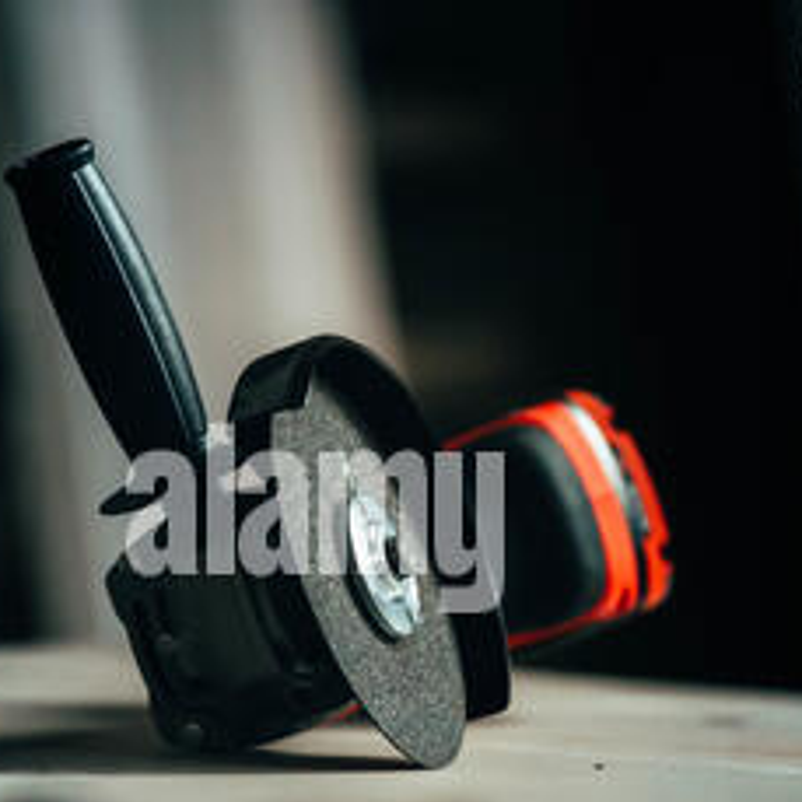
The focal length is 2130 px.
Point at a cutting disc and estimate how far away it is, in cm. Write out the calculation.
Position in the image: (337, 597)
Edge pixels: (313, 341), (429, 765)
Size in pixels = sqrt((429 - 313)**2 + (765 - 341)**2) = 440 px
Real size ~ 13.3 cm
Depth = focal length * real size / size in pixels = 2130 * 13.3 / 440 = 64.4 cm
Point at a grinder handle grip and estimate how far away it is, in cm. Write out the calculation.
Position in the image: (110, 302)
Edge pixels: (43, 152), (176, 450)
Size in pixels = sqrt((176 - 43)**2 + (450 - 152)**2) = 326 px
Real size ~ 9.5 cm
Depth = focal length * real size / size in pixels = 2130 * 9.5 / 326 = 62.1 cm
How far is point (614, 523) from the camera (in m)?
0.746
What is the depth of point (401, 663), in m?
0.636
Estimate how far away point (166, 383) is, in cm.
61.5
